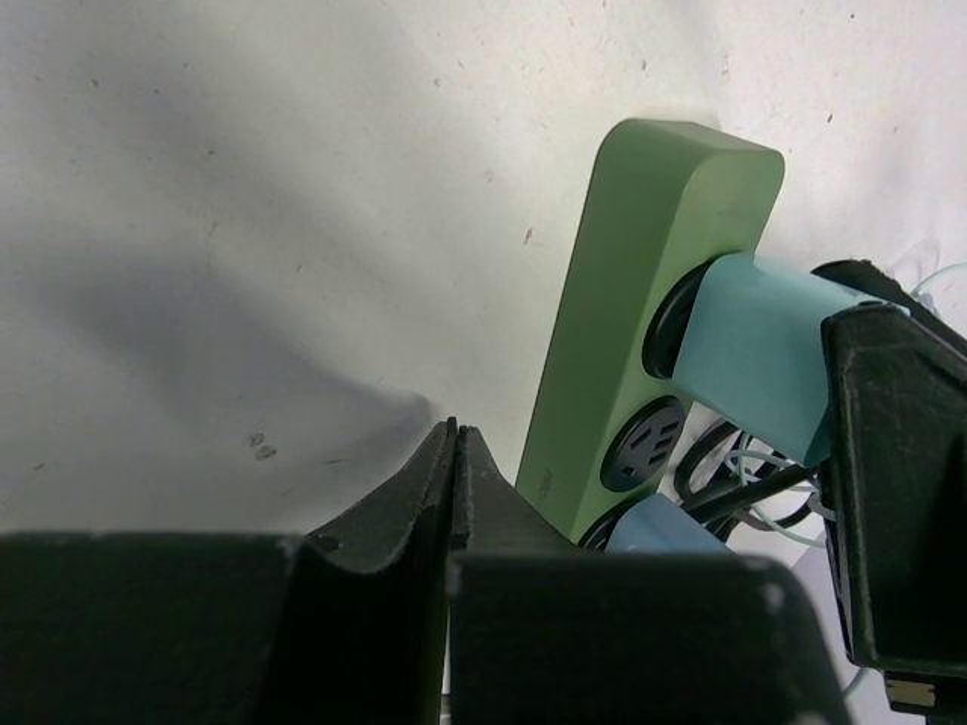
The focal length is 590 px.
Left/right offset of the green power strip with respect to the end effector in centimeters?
right: 5.5 centimetres

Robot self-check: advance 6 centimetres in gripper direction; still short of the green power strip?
no

